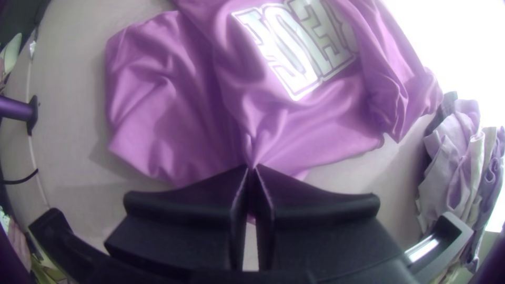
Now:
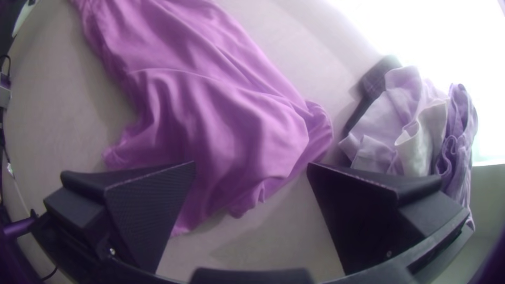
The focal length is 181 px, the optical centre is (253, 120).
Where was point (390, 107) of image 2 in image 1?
[458, 124]
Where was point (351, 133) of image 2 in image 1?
[436, 131]
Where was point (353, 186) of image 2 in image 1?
on the gripper
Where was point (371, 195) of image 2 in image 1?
on the gripper
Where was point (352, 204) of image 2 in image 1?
on the gripper
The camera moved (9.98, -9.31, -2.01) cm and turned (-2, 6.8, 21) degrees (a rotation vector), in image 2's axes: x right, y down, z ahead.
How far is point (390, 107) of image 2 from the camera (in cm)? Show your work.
Same point in image 1: (458, 124)
Lens distortion: too large to triangulate
Depth by eye: about 19.0 cm
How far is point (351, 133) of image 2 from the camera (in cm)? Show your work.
Same point in image 1: (436, 131)
Lens distortion: too large to triangulate
Depth by eye: about 19.5 cm
